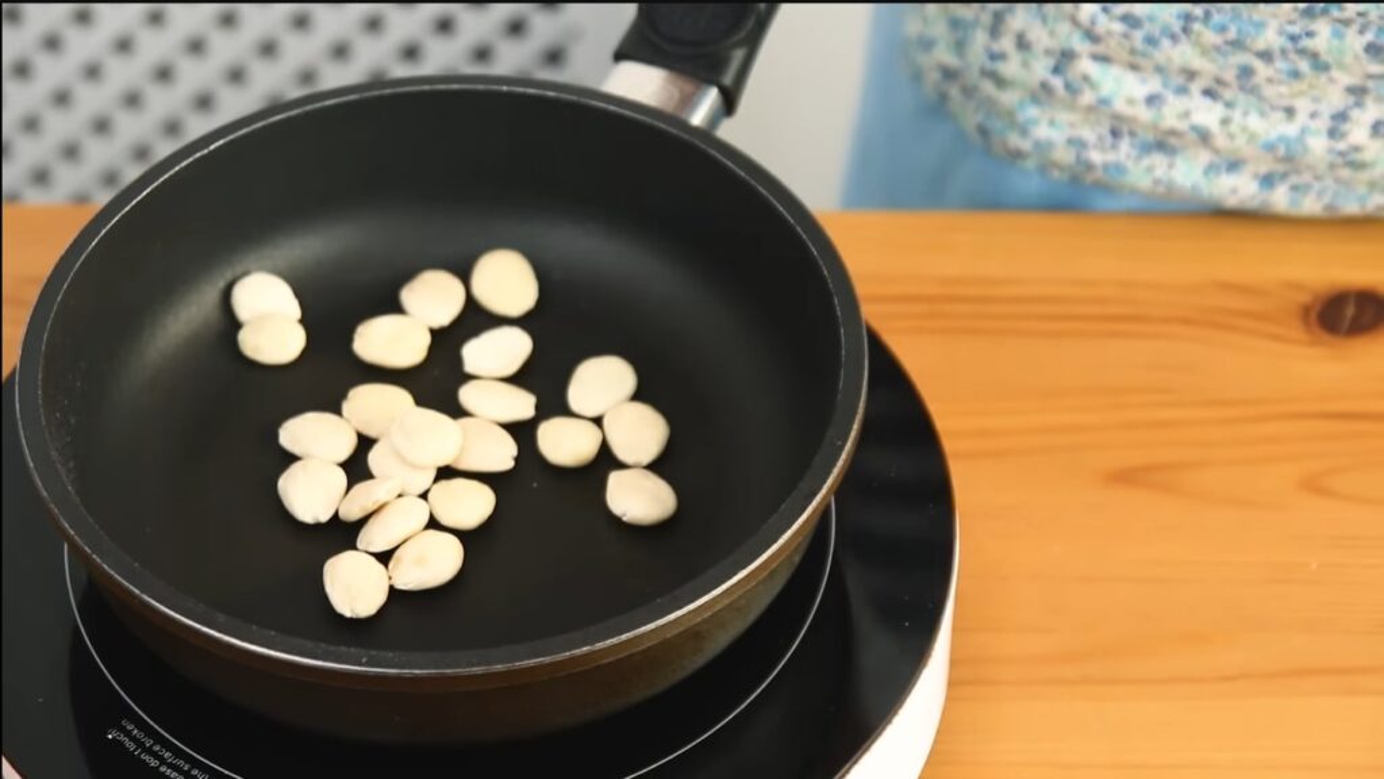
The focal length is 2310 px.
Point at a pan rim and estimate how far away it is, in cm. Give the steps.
Location: (471, 659)
Edge pixels: (27, 464), (858, 409)
Apparent size = sqrt((858 - 27)^2 + (464 - 409)^2) = 833 px
Real size ≈ 22.0 cm
Distance from the camera = focal length * real size / apparent size = 2310 * 22.0 / 833 = 61.0 cm
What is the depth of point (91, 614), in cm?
68.0
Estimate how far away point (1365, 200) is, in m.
0.856
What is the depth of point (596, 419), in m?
0.742
